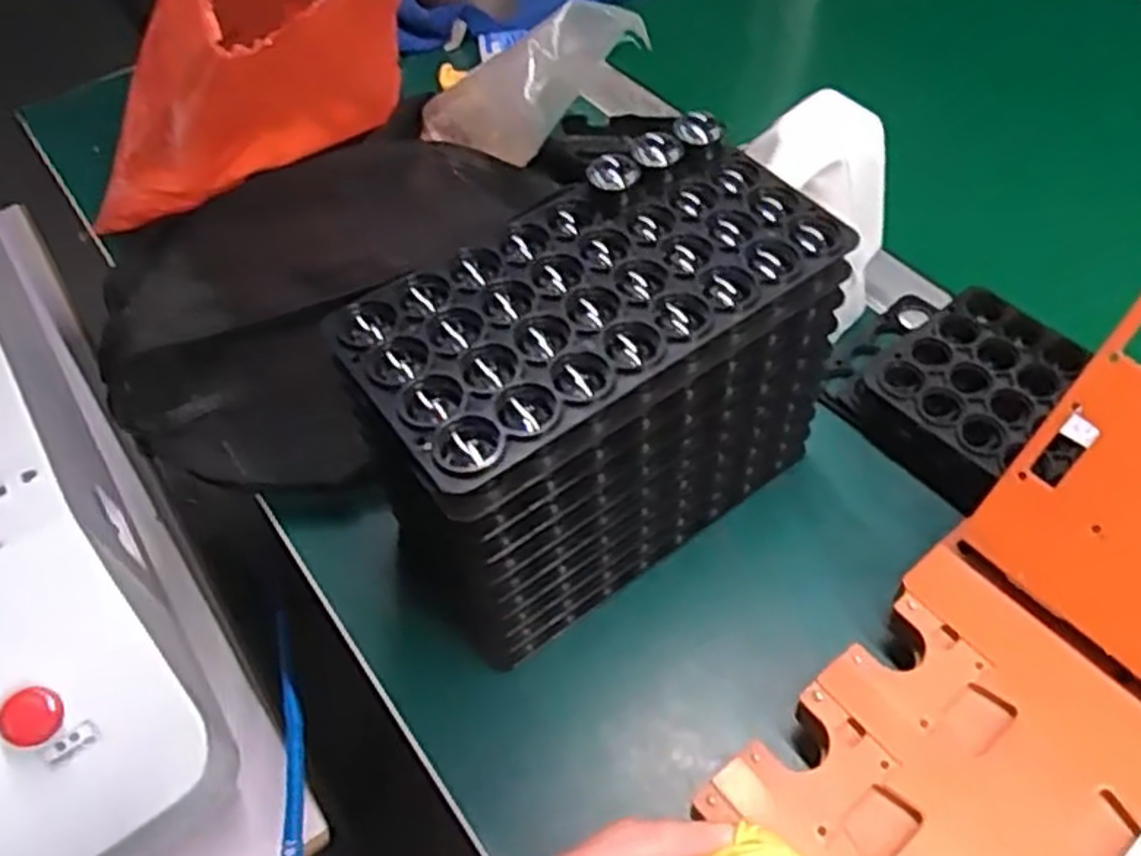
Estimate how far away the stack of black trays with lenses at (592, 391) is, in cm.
40.5
